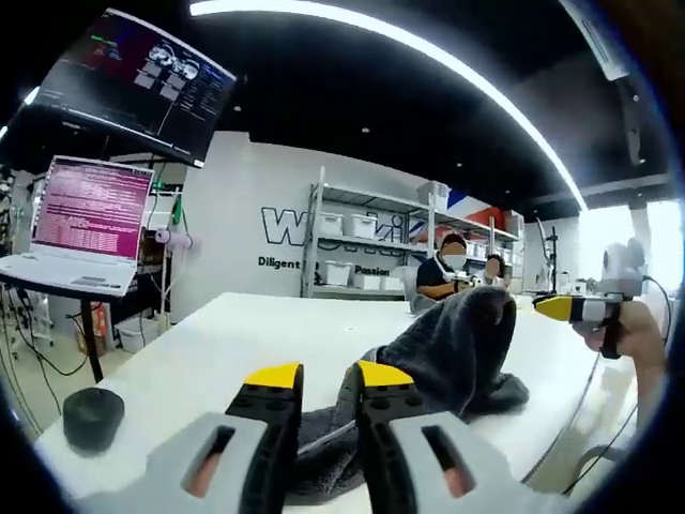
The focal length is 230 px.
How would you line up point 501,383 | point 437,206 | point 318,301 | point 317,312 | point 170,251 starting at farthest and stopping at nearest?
point 437,206, point 170,251, point 318,301, point 317,312, point 501,383

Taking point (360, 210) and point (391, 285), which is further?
point (360, 210)

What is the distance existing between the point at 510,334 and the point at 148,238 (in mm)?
2837

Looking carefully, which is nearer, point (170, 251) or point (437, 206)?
point (170, 251)

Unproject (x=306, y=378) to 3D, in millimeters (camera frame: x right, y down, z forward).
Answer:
(-46, 191, 324)

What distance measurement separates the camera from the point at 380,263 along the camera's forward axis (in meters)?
3.194

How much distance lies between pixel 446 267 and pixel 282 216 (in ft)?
6.643

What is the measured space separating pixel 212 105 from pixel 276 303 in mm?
822

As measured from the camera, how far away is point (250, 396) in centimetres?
7.2

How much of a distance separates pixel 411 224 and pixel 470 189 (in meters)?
1.698

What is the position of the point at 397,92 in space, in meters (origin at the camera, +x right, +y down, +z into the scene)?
(0.670, -1.787, 1.864)

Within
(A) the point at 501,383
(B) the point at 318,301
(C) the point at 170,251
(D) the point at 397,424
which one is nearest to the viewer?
(D) the point at 397,424

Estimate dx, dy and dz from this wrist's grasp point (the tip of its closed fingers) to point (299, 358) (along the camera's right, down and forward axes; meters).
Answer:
(-0.067, 0.141, 0.280)

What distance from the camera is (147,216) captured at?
2508 millimetres

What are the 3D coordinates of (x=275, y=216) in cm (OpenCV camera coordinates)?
(-75.4, -53.8, 275.9)

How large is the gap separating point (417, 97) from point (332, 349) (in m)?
2.587

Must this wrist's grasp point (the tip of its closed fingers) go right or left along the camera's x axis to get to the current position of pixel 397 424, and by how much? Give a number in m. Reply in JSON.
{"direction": "right", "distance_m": 0.023}

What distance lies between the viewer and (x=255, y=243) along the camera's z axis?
8.782 feet

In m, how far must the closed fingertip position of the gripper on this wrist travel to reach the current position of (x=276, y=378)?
0.044

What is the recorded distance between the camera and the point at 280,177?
2.776 meters

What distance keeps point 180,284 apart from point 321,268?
1804 mm

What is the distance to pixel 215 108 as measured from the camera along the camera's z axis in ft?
1.585

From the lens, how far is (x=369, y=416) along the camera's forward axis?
6.4 cm

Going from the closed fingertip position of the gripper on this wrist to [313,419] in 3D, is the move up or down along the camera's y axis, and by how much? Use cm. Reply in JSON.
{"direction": "down", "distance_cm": 12.3}

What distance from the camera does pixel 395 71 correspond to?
158.3cm

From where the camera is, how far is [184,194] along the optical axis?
228.3 centimetres

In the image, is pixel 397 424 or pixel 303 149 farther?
pixel 303 149
